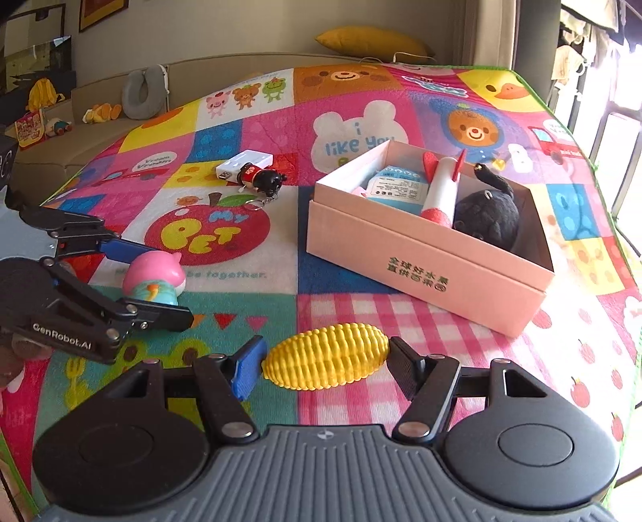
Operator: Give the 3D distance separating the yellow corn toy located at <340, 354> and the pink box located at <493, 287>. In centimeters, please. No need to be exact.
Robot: 15 cm
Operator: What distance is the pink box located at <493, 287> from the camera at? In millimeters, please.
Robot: 196 mm
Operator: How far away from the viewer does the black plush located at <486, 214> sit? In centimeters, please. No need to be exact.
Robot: 23 cm
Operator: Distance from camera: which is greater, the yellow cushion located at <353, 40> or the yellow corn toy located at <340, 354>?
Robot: The yellow cushion
